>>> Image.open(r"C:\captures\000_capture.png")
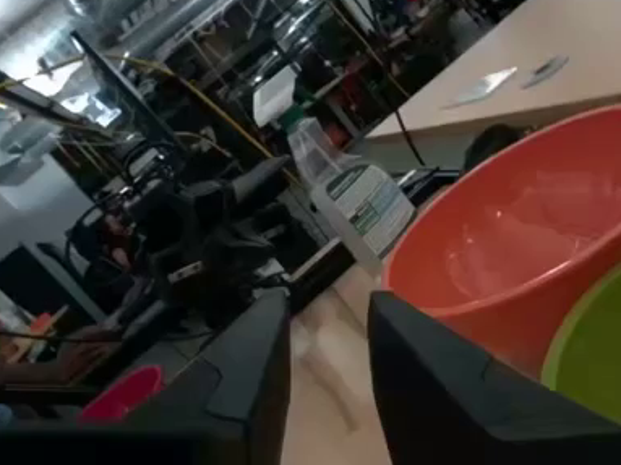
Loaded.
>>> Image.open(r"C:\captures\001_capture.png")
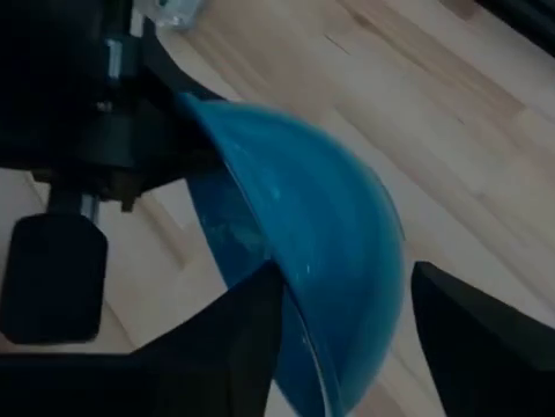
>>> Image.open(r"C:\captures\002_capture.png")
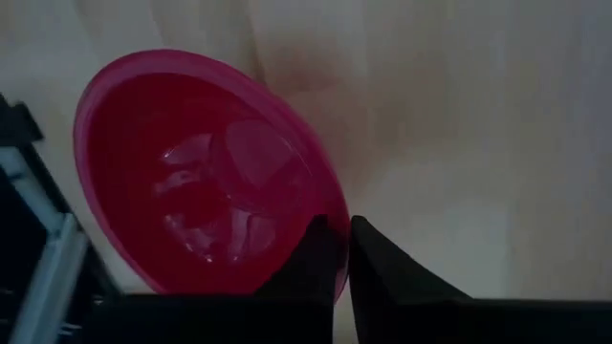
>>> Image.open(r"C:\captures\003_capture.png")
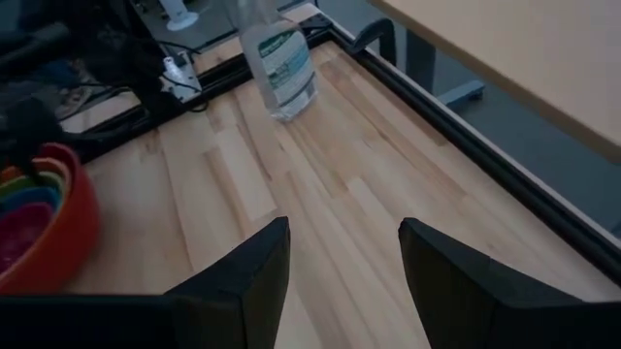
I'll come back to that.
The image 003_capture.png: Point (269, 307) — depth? 7.7 cm.
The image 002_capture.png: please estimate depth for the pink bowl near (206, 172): 14.2 cm.
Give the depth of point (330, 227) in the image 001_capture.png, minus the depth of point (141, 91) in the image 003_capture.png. -45.5 cm.
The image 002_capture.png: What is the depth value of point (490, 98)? 10.8 cm.
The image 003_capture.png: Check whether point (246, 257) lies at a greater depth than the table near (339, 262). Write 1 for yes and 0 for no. 0
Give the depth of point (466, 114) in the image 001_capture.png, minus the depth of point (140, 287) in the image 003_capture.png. -15.2 cm.
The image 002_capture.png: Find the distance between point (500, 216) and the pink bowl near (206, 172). 12.6 cm.
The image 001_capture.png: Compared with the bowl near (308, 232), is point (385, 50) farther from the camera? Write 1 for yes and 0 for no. 1
